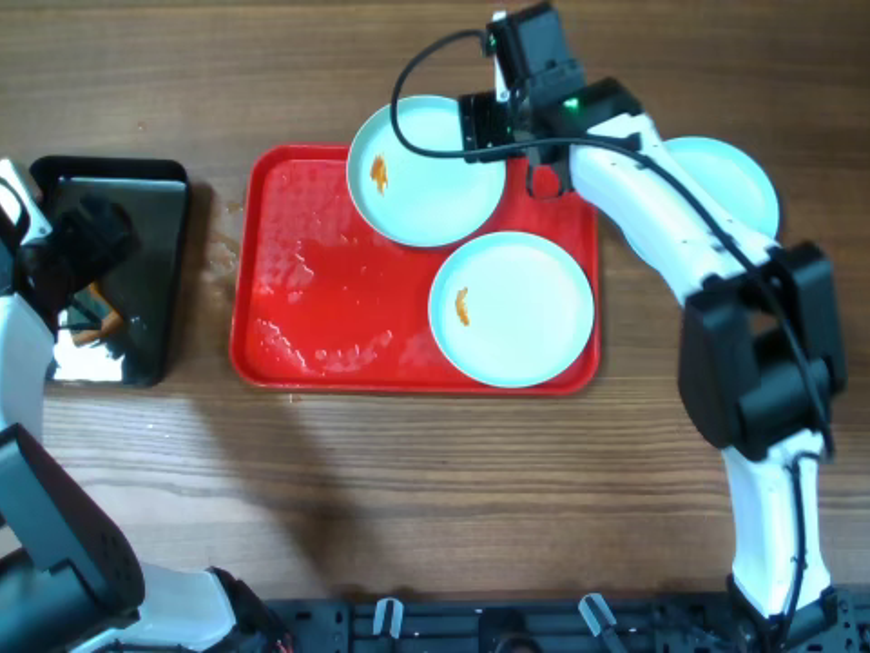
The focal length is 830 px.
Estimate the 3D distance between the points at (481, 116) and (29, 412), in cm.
48.2
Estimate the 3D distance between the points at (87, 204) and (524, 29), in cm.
43.5
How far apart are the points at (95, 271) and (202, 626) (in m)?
0.347
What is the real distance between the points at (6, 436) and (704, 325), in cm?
39.6
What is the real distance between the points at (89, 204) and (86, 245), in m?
0.043
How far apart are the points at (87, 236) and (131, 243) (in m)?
0.040
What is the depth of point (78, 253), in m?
0.764
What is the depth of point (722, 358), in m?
0.510
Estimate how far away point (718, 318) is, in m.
0.501
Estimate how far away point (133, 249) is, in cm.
78.9
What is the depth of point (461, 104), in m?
0.819
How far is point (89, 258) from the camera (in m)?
0.767
